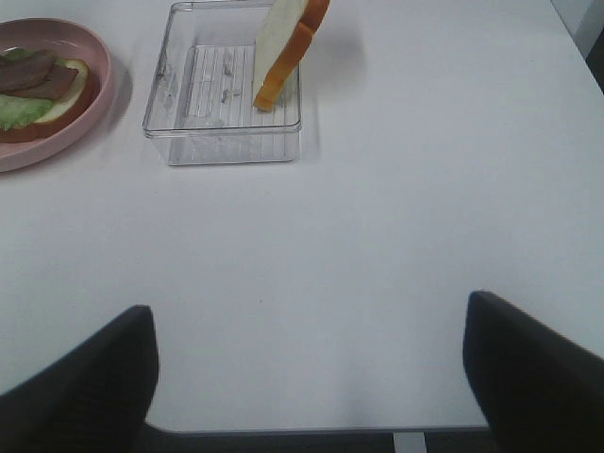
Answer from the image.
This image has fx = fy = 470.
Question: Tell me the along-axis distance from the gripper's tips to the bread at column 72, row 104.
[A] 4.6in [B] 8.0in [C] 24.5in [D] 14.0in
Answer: [D]

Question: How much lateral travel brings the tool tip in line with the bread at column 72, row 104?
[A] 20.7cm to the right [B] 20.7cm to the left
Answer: [B]

